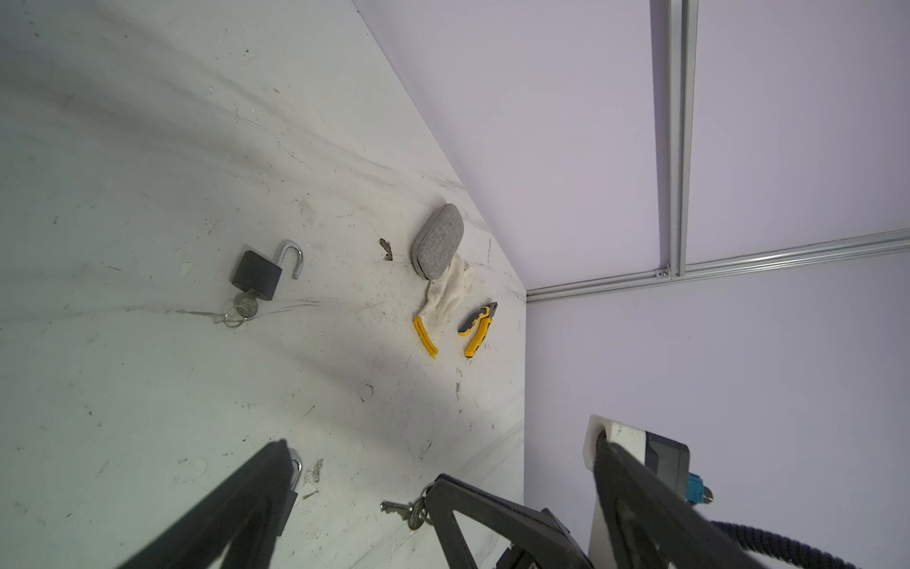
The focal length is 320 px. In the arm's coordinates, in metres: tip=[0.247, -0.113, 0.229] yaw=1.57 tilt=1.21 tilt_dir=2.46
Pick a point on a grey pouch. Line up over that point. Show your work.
Grey pouch: at (437, 242)
Going straight down, the gripper lands at: (139, 436)
Error right in the picture ≈ 0.276 m
Error up in the picture ≈ 0.230 m
Picture right, in the arm's axes = (cos(yaw), sin(yaw)) = (cos(1.57), sin(1.57)) = (0.001, 1.000)
Picture up, in the arm's axes = (-sin(yaw), cos(yaw)) = (-1.000, 0.001)
Move = error right * picture right + error up * picture up = 0.276 * (0.001, 1.000) + 0.230 * (-1.000, 0.001) = (-0.230, 0.276) m
New position = tip + move = (0.247, -0.113) + (-0.230, 0.276) = (0.017, 0.163) m
Length of the move = sqrt((-0.230)^2 + 0.276^2) = 0.359 m
Lined up to begin with (within 0.02 m)? 0.359 >= 0.02, so no
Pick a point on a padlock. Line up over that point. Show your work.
Padlock: at (257, 273)
Going straight down, the gripper lands at: (139, 436)
Error right in the picture ≈ 0.043 m
Error up in the picture ≈ 0.111 m
Picture right, in the arm's axes = (cos(yaw), sin(yaw)) = (cos(1.57), sin(1.57)) = (0.001, 1.000)
Picture up, in the arm's axes = (-sin(yaw), cos(yaw)) = (-1.000, 0.001)
Move = error right * picture right + error up * picture up = 0.043 * (0.001, 1.000) + 0.111 * (-1.000, 0.001) = (-0.111, 0.043) m
New position = tip + move = (0.247, -0.113) + (-0.111, 0.043) = (0.136, -0.070) m
Length of the move = sqrt((-0.111)^2 + 0.043^2) = 0.119 m
Lined up to begin with (within 0.02 m)? 0.119 >= 0.02, so no
